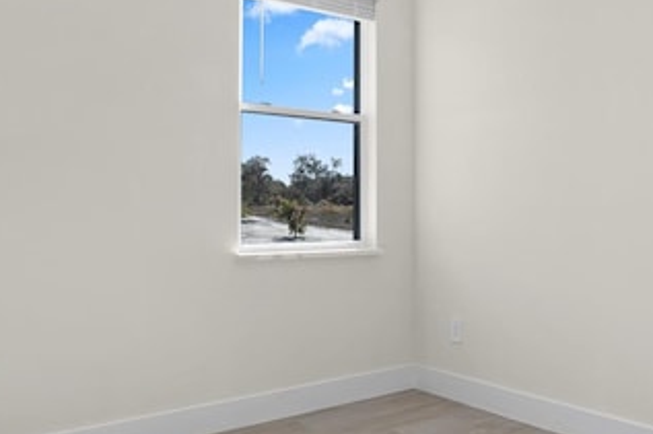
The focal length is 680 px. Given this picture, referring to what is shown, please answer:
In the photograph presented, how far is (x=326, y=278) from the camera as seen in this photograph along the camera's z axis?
3.57 meters

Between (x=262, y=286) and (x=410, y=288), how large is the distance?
3.21ft

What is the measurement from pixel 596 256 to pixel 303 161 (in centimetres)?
155

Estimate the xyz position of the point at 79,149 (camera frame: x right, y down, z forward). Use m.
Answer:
(-0.99, -0.27, 2.84)

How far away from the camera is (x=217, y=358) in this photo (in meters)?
3.20

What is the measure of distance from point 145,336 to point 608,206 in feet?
6.82

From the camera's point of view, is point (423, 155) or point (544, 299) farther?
point (423, 155)

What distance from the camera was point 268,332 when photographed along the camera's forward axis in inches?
132

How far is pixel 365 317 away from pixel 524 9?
1.77m

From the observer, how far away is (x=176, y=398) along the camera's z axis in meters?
3.08

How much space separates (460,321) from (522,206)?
0.74 metres

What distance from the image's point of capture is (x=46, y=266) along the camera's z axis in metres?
2.77

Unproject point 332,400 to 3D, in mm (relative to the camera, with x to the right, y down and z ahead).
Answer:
(38, 954, 3541)

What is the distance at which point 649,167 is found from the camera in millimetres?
2728

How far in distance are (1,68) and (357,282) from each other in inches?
76.4

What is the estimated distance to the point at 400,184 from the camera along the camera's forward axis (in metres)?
3.87

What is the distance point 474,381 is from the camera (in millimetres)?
3513

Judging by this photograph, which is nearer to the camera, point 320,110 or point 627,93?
point 627,93

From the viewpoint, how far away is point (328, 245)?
3.64 metres

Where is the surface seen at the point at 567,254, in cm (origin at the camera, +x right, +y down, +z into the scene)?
(111, 17, 306)
